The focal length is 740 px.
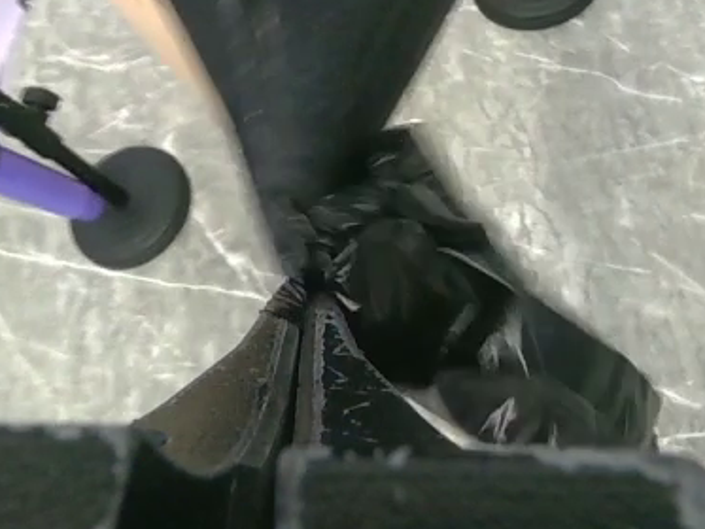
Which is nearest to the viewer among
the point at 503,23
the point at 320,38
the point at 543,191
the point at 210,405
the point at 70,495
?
the point at 70,495

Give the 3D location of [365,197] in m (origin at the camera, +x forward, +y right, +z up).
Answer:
(0.144, 0.003, 0.013)

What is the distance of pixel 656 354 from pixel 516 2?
0.30 metres

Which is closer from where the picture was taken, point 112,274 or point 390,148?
point 390,148

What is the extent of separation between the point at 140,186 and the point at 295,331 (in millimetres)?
556

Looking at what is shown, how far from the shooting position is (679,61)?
22.07 inches

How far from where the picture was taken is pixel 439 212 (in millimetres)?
150

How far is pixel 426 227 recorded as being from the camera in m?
0.15

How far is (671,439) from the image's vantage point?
47.3 cm

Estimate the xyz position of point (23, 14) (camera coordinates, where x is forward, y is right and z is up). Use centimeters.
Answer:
(78.6, -36.1, 27.5)

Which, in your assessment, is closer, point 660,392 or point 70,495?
point 70,495

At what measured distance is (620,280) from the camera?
20.32 inches

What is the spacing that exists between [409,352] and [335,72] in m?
0.06

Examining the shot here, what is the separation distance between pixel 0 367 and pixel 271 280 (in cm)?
25.2

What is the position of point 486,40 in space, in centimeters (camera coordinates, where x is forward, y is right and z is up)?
(61.3, 11.3, 18.8)

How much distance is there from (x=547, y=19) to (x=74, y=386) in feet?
1.60

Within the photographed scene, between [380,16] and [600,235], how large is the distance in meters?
0.44

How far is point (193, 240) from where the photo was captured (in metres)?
0.62

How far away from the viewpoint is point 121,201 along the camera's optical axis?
62.7 cm

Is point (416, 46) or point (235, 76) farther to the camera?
point (416, 46)

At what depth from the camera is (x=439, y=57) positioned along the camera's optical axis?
2.035 ft

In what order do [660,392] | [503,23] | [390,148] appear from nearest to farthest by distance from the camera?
[390,148] < [660,392] < [503,23]

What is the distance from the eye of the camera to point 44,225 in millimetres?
672
